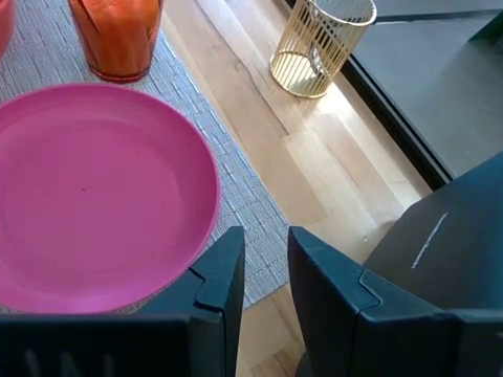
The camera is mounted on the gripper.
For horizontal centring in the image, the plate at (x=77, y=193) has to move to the right.
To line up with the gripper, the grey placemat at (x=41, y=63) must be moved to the right in this image.
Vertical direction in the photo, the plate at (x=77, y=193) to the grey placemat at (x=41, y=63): up.
